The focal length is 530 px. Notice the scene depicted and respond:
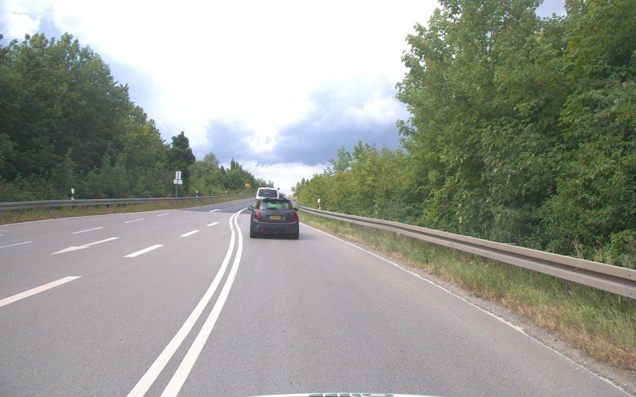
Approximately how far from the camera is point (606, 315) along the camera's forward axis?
6.29 m

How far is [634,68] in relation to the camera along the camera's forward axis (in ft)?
37.9

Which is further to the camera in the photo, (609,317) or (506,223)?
(506,223)

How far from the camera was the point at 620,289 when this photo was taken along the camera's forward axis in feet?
19.7

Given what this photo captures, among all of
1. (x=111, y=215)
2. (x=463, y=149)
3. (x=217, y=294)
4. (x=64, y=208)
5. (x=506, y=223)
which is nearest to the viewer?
(x=217, y=294)

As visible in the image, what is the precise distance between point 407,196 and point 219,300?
55.5 feet

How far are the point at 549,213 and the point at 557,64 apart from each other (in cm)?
313

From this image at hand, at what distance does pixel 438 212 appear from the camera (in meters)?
18.2

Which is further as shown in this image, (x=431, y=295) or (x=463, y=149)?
(x=463, y=149)

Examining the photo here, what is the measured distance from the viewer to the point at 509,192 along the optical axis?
12249 millimetres

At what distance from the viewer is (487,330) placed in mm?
6186

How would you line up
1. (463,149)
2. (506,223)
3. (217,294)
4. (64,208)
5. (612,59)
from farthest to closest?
1. (64,208)
2. (463,149)
3. (506,223)
4. (612,59)
5. (217,294)

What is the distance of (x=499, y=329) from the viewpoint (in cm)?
622

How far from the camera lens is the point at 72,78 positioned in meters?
40.0

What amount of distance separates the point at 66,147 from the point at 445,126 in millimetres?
29766

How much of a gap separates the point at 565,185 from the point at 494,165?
4383 millimetres

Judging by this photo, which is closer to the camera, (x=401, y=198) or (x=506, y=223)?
(x=506, y=223)

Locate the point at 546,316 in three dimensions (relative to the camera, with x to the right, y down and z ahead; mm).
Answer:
(2734, 1417, 6566)

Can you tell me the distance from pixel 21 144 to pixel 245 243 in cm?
2427

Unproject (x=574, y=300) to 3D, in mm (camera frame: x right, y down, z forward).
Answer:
(3316, 1325, 7069)

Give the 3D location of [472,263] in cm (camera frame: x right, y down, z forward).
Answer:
(305, 132, 1091)

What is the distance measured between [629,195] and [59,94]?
38.9 meters

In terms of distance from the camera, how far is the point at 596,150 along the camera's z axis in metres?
9.20
